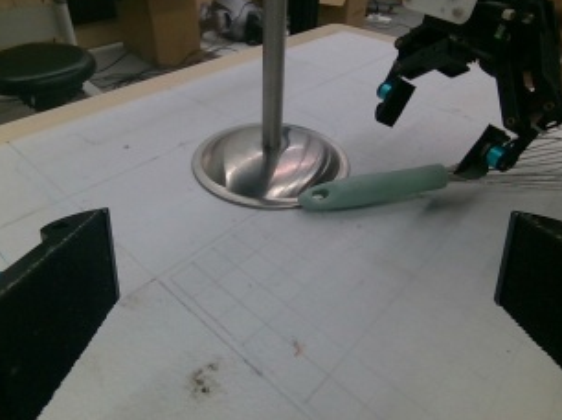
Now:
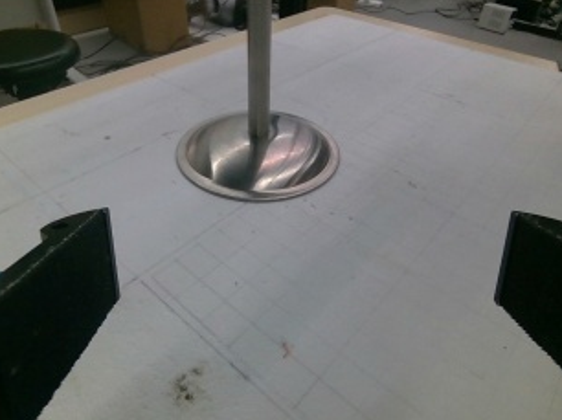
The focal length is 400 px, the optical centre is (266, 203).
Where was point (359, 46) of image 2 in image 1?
[368, 62]
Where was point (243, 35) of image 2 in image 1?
[257, 50]
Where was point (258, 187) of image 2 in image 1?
[270, 196]
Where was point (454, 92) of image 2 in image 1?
[461, 107]
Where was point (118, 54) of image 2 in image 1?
[131, 67]
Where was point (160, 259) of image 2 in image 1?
[178, 262]
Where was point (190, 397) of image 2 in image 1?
[206, 390]
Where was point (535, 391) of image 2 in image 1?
[537, 393]
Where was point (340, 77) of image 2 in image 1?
[350, 92]
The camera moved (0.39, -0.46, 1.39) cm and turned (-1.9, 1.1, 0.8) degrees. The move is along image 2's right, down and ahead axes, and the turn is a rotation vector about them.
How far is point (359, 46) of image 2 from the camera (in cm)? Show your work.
Match in image 1: (368, 62)
Lens distortion: small
Without the rotation = (368, 62) rotated by (1.9, -1.1, -0.8) degrees = (359, 46)
Shift in x = 359 − 359 = 0 px, too small to triangulate
Estimated depth ≈ 62.7 cm
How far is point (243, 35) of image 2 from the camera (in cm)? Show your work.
Match in image 1: (257, 50)
Lens distortion: small
Without the rotation = (257, 50) rotated by (1.9, -1.1, -0.8) degrees = (247, 35)
Shift in x = 247 − 243 = 4 px, too small to triangulate
Estimated depth ≈ 64.2 cm
